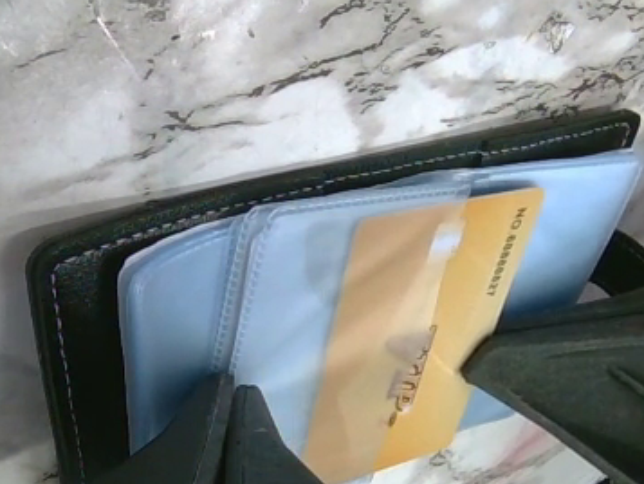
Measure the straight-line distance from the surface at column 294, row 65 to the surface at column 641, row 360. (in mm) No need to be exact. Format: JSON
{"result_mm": 123}
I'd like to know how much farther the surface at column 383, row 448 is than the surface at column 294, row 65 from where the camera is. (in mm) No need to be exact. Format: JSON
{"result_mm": 69}
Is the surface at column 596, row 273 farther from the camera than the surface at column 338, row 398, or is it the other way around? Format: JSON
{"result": "surface at column 596, row 273"}
